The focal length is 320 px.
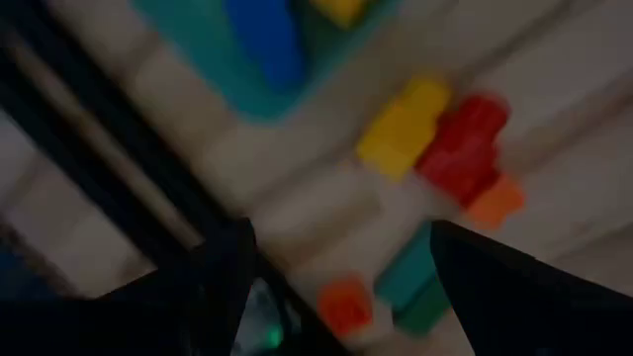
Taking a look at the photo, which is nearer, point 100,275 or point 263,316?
point 263,316

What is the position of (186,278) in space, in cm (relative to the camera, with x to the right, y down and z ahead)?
(-2.7, 2.0, 6.5)

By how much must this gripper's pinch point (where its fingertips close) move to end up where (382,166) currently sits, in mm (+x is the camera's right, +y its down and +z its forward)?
(28, -28, 82)

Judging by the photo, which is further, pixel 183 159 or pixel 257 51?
pixel 183 159

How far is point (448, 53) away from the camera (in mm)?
190

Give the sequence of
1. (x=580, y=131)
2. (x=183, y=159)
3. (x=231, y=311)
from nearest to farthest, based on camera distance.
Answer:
(x=231, y=311)
(x=580, y=131)
(x=183, y=159)

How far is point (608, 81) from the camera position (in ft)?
0.60

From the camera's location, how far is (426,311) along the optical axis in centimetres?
23.9

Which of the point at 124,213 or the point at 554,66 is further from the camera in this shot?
the point at 124,213

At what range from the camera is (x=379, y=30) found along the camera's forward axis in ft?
0.63

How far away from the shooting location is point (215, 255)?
0.249 ft

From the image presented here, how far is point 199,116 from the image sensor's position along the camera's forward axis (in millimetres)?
228

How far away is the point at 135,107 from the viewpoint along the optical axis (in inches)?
9.11

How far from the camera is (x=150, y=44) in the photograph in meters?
0.21

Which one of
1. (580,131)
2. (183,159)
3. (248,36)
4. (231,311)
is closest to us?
(231,311)

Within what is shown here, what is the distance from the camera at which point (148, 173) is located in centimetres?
23.1

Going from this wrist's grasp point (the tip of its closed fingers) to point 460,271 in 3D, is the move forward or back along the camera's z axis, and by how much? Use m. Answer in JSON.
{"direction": "back", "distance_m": 0.020}

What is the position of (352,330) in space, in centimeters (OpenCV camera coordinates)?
(2.7, 11.9, 25.2)

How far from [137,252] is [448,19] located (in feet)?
0.96

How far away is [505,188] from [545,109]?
0.189 feet

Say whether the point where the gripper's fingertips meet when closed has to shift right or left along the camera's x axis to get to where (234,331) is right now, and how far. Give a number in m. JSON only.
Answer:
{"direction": "left", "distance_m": 0.033}

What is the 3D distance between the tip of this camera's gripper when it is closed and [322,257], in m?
0.15

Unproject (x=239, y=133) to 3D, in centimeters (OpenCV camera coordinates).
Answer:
(-5.6, -3.4, 22.8)

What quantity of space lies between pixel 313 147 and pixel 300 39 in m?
0.07

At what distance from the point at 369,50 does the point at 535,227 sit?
0.541 ft

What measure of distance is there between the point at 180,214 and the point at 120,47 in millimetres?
124

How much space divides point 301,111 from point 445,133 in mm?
93
